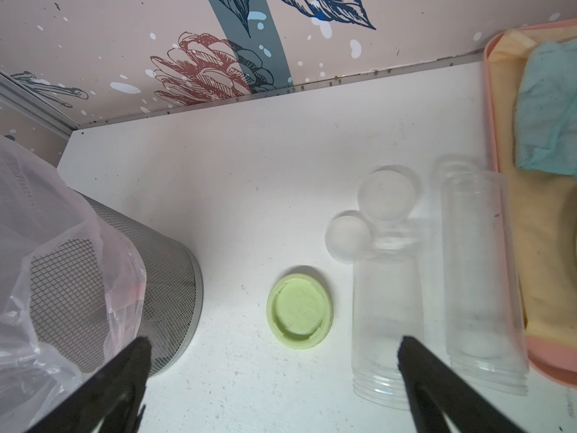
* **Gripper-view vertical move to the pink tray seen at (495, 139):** Up.
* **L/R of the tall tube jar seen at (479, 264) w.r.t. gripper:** Right.
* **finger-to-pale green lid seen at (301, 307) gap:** 22 cm.
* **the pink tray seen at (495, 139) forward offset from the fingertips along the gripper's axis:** 24 cm.
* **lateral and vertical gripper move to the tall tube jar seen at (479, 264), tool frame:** Right: 22 cm, then down: 8 cm.
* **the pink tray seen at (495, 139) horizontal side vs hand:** Right.
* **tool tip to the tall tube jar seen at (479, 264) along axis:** 15 cm.
